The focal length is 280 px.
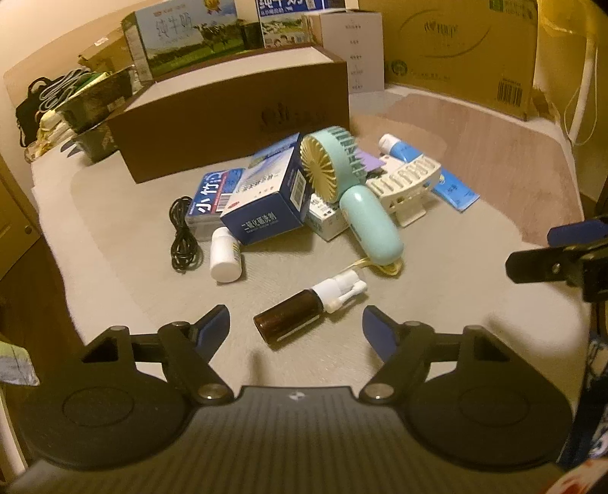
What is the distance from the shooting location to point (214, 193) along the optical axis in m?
0.281

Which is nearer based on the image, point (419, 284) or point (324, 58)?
point (419, 284)

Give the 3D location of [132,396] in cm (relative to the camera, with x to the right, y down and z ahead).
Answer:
(-3.9, 3.7, 5.1)

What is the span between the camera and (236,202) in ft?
0.782

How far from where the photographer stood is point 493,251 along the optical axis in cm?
22.2

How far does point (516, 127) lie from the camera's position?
384 mm

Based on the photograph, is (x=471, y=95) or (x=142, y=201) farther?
(x=471, y=95)

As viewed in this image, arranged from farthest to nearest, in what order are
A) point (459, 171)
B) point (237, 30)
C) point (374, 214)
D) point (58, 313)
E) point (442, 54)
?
point (237, 30) → point (442, 54) → point (459, 171) → point (58, 313) → point (374, 214)

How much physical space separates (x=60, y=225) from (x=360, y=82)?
0.630 m

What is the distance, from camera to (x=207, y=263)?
259mm

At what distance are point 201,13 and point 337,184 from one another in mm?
625

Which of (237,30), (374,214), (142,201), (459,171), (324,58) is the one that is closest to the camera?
(374,214)

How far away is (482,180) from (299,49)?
0.423m

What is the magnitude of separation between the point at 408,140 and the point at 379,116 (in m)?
0.092

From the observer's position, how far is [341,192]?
0.732 ft

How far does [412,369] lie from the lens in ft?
0.220

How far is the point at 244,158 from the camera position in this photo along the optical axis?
0.386 meters

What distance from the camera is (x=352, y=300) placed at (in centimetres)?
21.4

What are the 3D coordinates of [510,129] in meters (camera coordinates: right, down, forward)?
(0.394, -0.204, 0.380)

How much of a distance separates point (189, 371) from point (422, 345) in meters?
0.070

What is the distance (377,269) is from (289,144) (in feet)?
0.484

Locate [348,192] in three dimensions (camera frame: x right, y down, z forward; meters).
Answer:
(0.041, -0.039, 0.222)

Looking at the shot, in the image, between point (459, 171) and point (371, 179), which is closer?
point (371, 179)
